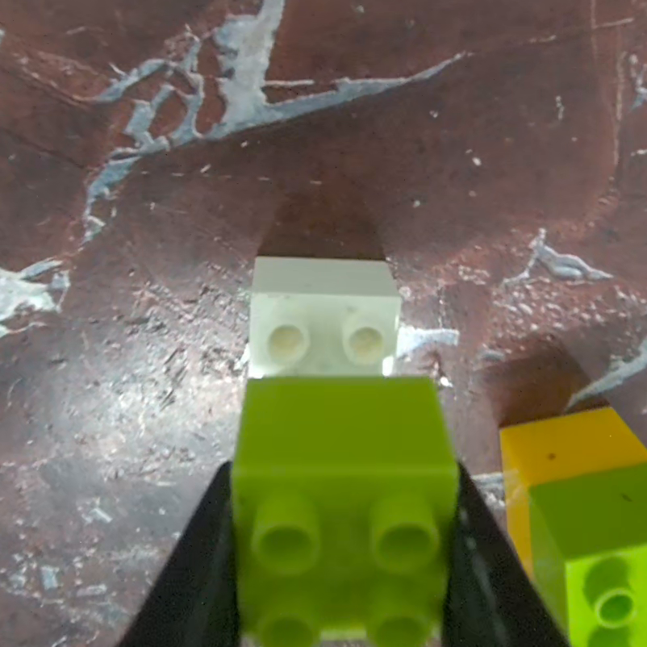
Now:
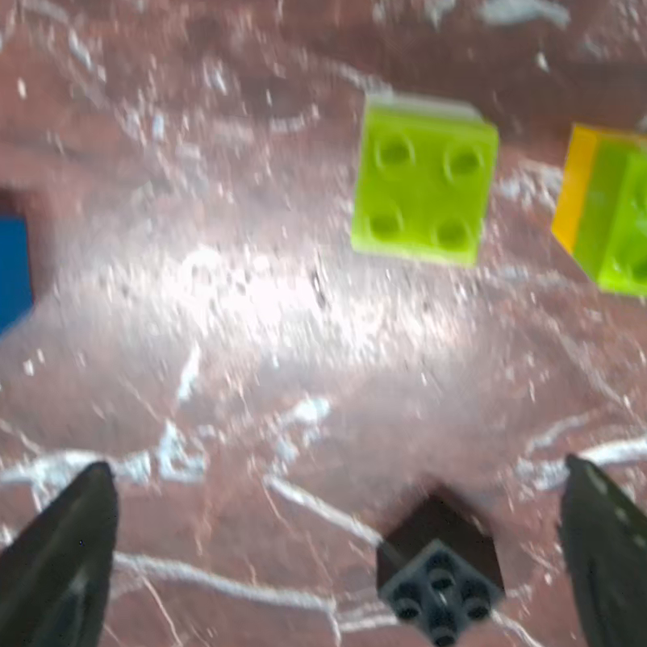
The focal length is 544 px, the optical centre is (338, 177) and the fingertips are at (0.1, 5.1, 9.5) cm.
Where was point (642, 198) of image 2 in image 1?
[593, 603]
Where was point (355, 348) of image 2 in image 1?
out of view
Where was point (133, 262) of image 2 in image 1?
out of view
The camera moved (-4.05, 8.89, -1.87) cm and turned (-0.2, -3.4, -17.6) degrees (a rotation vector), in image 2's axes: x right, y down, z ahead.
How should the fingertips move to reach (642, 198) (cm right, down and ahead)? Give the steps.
Match in image 1: (593, 603)
Lens distortion: small
With the camera's turn undone = (593, 603) rotated by (0.2, 3.4, 17.6) degrees = (487, 673)
Parallax in y = 673 - 198 = 475 px
Pixels from centre = 673 - 177 = 496 px
Depth = (focal length × move down - pixels from centre × move ahead) / parallax = (544 × 8.89 - 496 × (-1.87)) / 475 = (4836.16 - (-927.52)) / 475 = 5763.68 / 475 = 12.1 cm
Right of the camera = (x - centre x) × depth / focal length = (642 - 338) × 12.1 / 544 = 6.8 cm
Down from the camera = (y - centre y) × depth / focal length = (198 - 177) × 12.1 / 544 = 0.5 cm
Offset = (right, down, depth) - fingertips = (6.8, 0.5, 12.1) - (0.1, 5.1, 9.5) = (6.7, -4.6, 2.6) cm
Between the fingers? no
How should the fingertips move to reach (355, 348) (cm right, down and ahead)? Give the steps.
Match in image 1: out of view, so can't triangulate
Depth ≈ 18.6 cm
Right of the camera ≈ 0.6 cm
Down from the camera ≈ 5.5 cm
Offset = (right, down, depth) - fingertips = (0.6, 5.5, 18.6) - (0.1, 5.1, 9.5) = (0.5, 0.4, 9.1) cm
Between the fingers? no
